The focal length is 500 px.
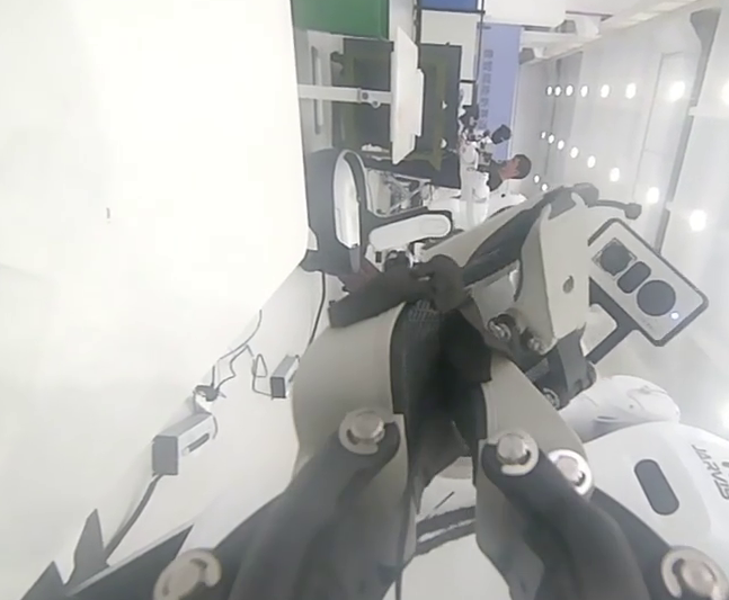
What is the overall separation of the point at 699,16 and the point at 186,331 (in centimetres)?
703.7

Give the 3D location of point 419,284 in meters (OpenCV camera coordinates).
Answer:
(0.015, -0.004, 0.125)

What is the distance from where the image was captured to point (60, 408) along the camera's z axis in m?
0.40

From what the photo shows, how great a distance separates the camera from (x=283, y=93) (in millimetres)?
806

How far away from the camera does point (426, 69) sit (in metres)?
3.04

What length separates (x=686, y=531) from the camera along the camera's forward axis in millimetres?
373

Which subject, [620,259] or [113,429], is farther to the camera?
[113,429]

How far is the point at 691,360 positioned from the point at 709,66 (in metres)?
3.37

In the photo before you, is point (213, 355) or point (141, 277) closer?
point (141, 277)

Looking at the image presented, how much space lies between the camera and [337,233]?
2.81 m

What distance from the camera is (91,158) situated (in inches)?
16.72

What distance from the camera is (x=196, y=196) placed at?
577mm

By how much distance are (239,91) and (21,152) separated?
0.34m

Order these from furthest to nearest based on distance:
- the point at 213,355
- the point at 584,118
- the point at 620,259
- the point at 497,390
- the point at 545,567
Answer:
the point at 584,118 > the point at 213,355 > the point at 620,259 > the point at 497,390 > the point at 545,567

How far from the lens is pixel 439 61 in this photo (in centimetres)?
304.6

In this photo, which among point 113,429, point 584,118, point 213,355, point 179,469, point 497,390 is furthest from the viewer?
point 584,118

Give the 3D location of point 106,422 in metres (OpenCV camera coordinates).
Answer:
(-0.203, 0.103, 0.452)

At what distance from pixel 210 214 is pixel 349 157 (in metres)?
2.50

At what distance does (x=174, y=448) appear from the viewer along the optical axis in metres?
1.76

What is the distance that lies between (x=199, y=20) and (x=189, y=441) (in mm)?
1573

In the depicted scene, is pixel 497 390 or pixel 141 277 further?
pixel 141 277

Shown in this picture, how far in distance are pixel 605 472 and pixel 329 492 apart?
0.48 meters

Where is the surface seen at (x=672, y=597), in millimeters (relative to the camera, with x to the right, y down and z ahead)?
(43, 42, 62)
